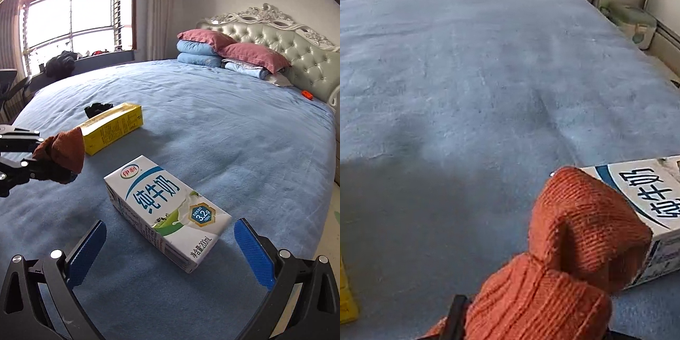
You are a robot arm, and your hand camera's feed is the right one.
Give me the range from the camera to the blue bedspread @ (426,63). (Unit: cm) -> 35.3 cm.
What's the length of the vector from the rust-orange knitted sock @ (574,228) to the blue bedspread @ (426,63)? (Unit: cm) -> Close to 29.3 cm.
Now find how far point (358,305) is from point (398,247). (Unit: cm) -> Close to 3.8 cm.
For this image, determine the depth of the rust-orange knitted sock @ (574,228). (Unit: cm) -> Looks like 9.8 cm.
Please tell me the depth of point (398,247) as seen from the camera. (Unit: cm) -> 19.0 cm.
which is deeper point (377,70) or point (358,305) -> I think point (377,70).
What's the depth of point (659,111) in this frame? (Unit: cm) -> 34.8 cm or so.
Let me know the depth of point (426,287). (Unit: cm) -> I'd estimate 17.4 cm.
